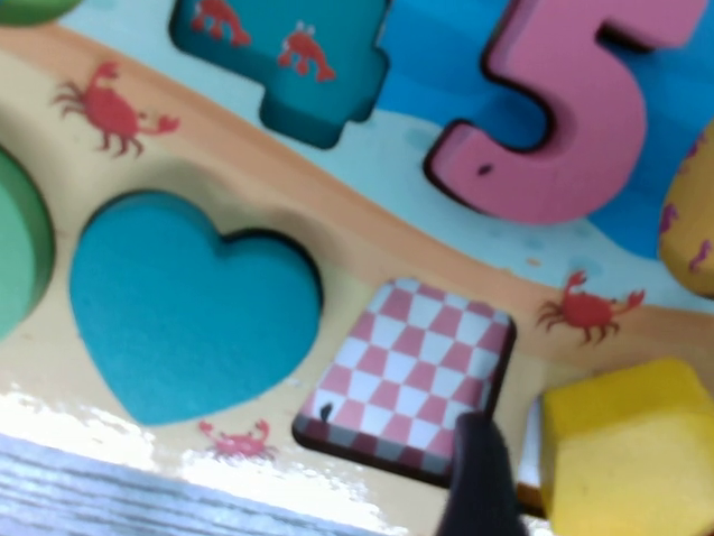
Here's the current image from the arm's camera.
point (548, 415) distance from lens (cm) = 10.7
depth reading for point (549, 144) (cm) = 9.3
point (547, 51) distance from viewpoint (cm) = 8.6
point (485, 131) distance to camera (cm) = 9.4
